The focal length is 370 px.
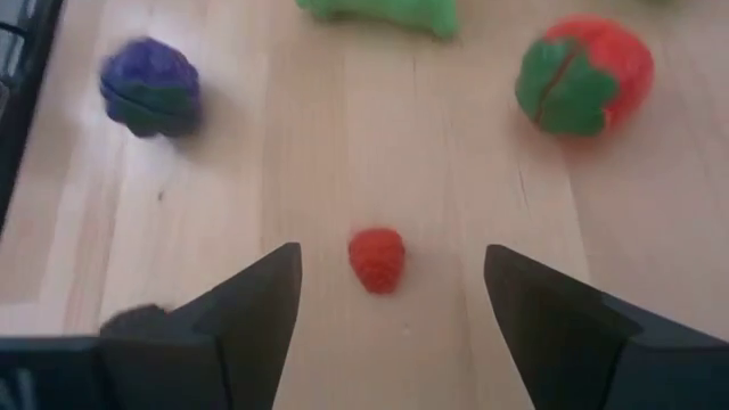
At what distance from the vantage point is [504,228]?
0.500ft

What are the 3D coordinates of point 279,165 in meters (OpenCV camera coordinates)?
(-0.043, -0.019, 0.191)

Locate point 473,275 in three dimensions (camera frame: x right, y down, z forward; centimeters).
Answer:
(4.5, 2.9, 15.1)

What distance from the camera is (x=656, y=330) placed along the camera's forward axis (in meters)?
0.062

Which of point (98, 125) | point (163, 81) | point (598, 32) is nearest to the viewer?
point (598, 32)

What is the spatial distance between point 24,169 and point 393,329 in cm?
26.9

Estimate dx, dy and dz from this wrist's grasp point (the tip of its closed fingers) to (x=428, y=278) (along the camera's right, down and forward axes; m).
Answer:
(0.017, 0.013, 0.046)

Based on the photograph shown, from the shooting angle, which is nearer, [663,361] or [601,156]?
[663,361]

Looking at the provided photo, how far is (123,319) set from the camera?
0.589 feet

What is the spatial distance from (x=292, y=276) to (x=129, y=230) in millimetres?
164

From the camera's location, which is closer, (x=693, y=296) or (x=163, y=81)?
(x=693, y=296)

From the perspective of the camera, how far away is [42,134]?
25.2 cm

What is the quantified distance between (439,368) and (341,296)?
49 mm

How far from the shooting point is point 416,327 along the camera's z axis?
151mm

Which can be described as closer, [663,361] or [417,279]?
[663,361]

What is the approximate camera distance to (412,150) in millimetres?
173

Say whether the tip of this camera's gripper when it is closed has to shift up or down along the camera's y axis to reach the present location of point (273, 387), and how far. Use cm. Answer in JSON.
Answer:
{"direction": "down", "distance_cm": 2.2}

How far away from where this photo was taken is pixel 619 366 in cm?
6.3

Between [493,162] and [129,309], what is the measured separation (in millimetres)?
195

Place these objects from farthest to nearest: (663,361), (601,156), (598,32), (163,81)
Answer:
(163,81) > (601,156) > (598,32) > (663,361)

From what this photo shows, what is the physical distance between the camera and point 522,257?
9.5cm

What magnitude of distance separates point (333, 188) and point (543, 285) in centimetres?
11.4

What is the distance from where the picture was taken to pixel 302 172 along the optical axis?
0.186m

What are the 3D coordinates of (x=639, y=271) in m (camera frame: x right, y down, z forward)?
(0.102, 0.025, 0.135)

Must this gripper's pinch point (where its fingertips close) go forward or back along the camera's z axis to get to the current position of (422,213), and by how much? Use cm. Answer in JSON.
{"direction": "forward", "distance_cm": 5.4}

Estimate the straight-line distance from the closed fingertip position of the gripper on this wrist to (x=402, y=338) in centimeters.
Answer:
5.6

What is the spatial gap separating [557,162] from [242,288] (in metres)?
0.137
